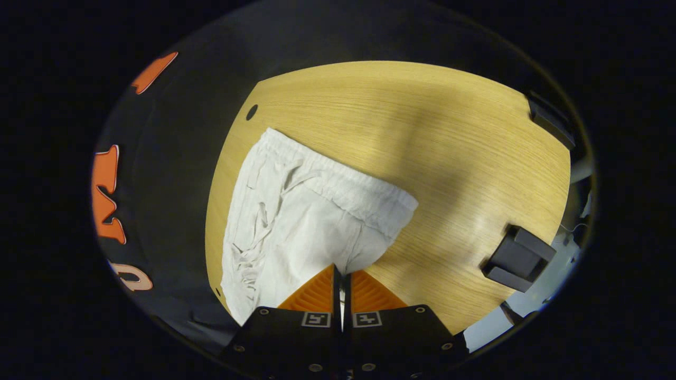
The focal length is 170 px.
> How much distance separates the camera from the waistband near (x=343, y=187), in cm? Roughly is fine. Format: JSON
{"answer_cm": 18}
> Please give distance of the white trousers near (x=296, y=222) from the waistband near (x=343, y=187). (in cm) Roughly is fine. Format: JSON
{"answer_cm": 8}
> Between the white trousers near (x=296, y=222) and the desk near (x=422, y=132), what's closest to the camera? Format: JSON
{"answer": "desk"}
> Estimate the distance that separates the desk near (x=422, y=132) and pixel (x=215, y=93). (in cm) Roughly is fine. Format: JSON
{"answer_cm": 57}
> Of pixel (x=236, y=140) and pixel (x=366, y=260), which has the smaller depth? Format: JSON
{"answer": "pixel (x=366, y=260)"}
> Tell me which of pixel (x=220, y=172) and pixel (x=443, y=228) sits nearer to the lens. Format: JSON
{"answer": "pixel (x=443, y=228)"}
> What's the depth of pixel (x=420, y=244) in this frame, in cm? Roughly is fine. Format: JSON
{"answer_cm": 14}
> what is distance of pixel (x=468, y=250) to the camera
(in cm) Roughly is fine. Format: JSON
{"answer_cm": 11}
